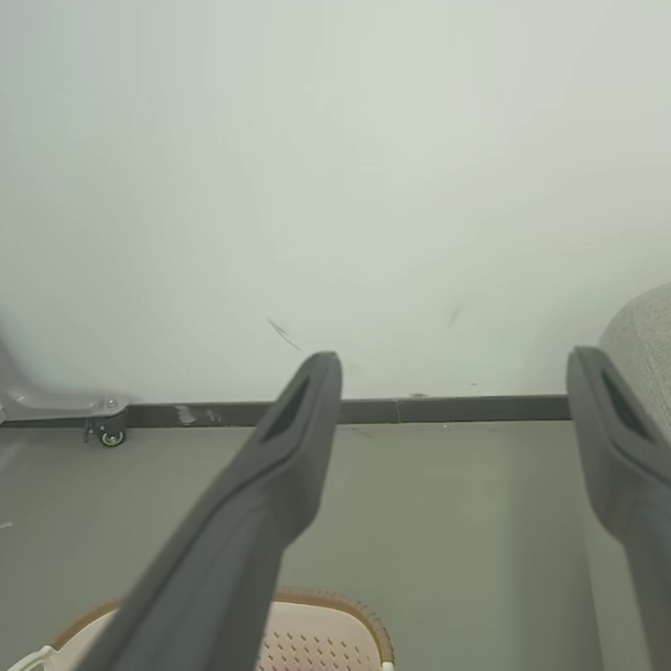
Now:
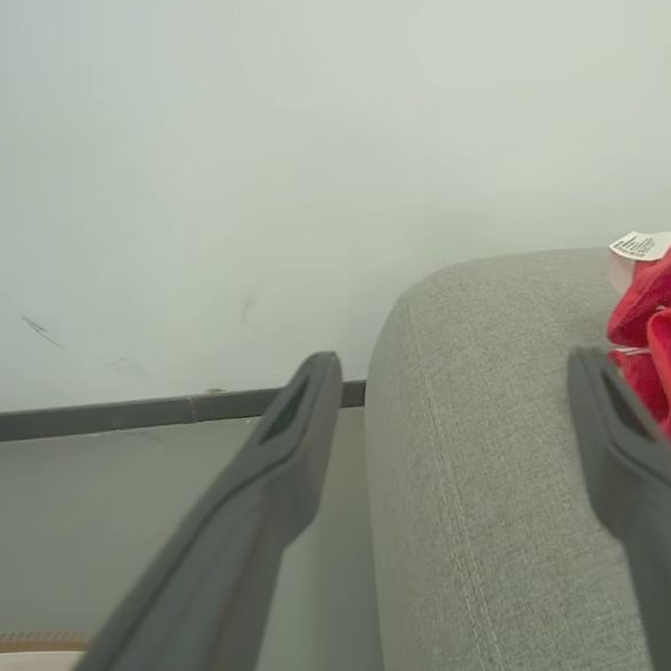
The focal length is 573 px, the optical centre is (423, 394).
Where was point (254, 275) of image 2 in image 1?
[465, 290]
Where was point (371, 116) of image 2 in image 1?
[591, 138]
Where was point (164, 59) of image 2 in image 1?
[408, 99]
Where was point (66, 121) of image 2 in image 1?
[322, 157]
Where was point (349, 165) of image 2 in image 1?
[565, 186]
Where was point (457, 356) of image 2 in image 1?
out of view
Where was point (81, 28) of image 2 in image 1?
[342, 76]
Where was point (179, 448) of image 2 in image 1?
[384, 445]
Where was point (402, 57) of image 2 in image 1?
[627, 80]
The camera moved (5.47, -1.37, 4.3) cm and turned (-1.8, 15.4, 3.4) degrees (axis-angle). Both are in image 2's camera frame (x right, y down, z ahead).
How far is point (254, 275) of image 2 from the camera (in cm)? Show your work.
In image 1: (465, 290)
Lens distortion: small
With the camera's turn undone = (465, 290) rotated by (1.8, -15.4, -3.4) degrees = (302, 271)
Parallax in x = 302 − 254 = 48 px
Pixels from centre = 302 − 423 = -121 px
Depth = (focal length × move right − pixels from centre × move ahead) ÷ parallax = (573 × 5.47 − (-121) × 4.3) ÷ 48 = (3134.31 − (-520.3)) ÷ 48 = 3654.61 ÷ 48 = 76.1 cm
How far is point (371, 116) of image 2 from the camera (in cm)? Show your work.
In image 1: (591, 138)
Lens distortion: small
With the camera's turn undone = (591, 138) rotated by (1.8, -15.4, -3.4) degrees = (418, 121)
Parallax in x = 418 − 371 = 47 px
Pixels from centre = 418 − 423 = -5 px
Depth = (focal length × move right − pixels from centre × move ahead) ÷ parallax = (573 × 5.47 − (-5) × 4.3) ÷ 47 = (3134.31 − (-21.5)) ÷ 47 = 3155.81 ÷ 47 = 67.1 cm
